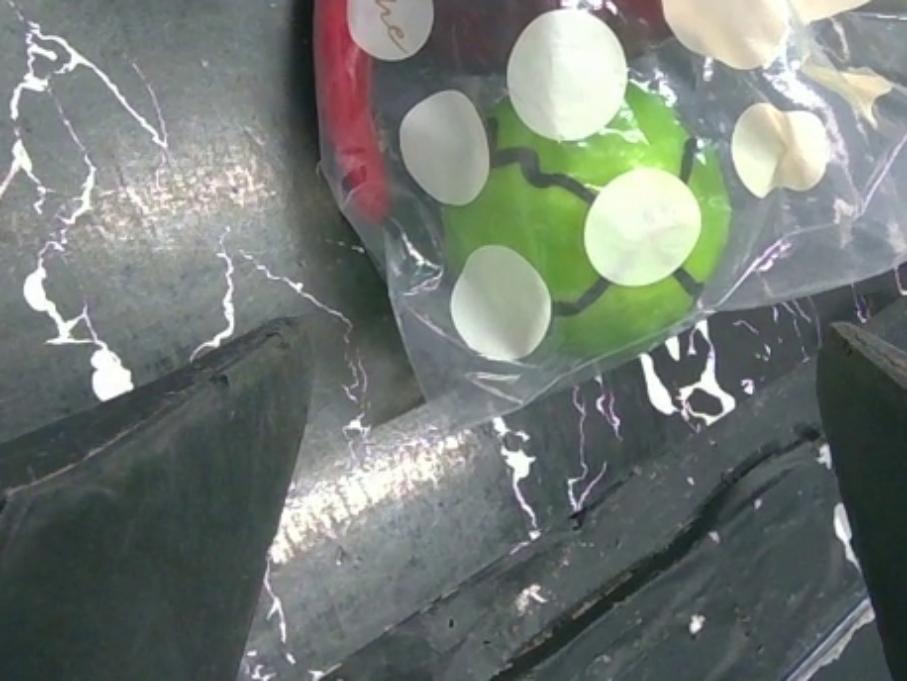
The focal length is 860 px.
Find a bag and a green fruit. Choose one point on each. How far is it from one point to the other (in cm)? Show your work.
Bag: pixel (745, 24), depth ≈ 18.8 cm
Green fruit: pixel (529, 210), depth ≈ 20.5 cm
Difference in the image plane ≈ 6.3 cm
Depth difference = 20.5 - 18.8 = 1.7 cm
Straight-line distance = √(difference in the image plane² + depth difference²) = √(6.3² + 1.7²) = 6.5 cm
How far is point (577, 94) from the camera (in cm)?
19.5
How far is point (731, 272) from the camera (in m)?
0.23
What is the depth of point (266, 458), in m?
0.13
